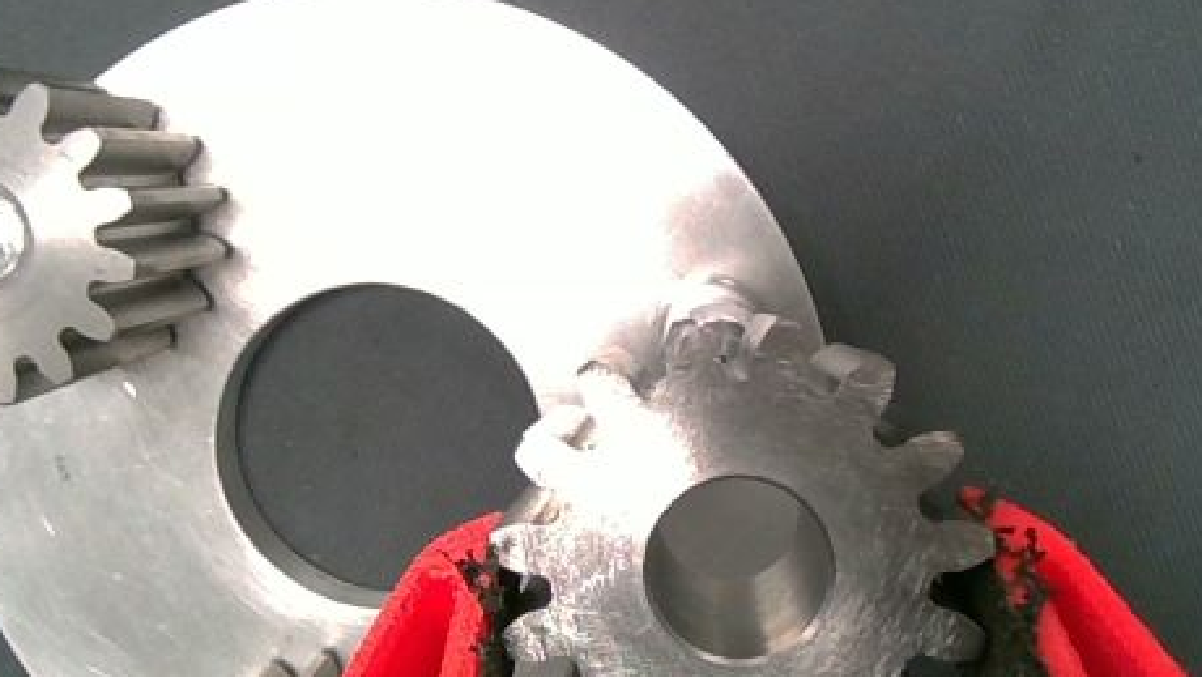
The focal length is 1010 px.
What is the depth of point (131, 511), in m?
0.158
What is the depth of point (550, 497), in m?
0.082
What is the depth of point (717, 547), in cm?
8.7
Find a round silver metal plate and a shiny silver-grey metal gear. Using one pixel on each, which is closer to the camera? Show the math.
Round silver metal plate: at (448, 147), depth ≈ 14.9 cm
Shiny silver-grey metal gear: at (22, 241), depth ≈ 12.8 cm
Compare the depths: 12.8 < 14.9
Closer to the camera: shiny silver-grey metal gear
